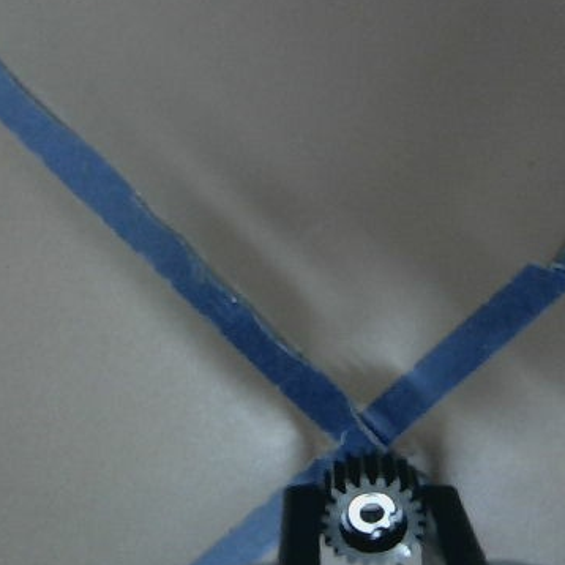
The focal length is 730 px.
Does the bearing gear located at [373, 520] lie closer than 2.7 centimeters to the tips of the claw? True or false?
true
